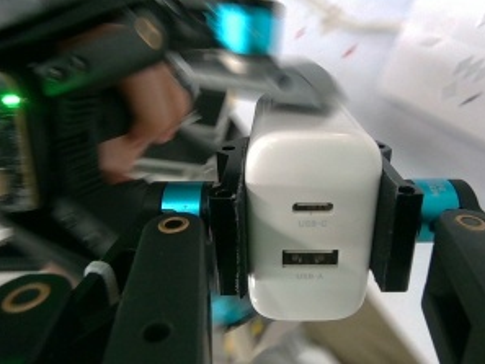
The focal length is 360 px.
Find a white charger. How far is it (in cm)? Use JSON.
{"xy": [312, 164], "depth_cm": 8.0}
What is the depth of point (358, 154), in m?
0.080
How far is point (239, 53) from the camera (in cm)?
8.7
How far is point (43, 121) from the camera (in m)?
0.116
